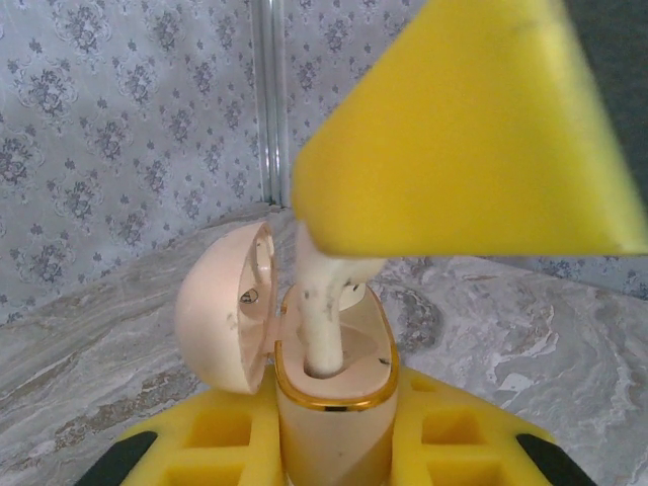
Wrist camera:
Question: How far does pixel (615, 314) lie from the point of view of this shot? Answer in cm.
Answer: 46.4 centimetres

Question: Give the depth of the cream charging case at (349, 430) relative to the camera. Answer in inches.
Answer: 2.4 inches

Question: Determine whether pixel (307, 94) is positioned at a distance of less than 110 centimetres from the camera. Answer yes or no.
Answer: yes

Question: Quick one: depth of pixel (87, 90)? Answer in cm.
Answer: 48.2 centimetres

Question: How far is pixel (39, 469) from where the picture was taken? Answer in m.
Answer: 0.291 metres

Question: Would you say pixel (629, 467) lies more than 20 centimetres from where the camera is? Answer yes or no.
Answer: yes

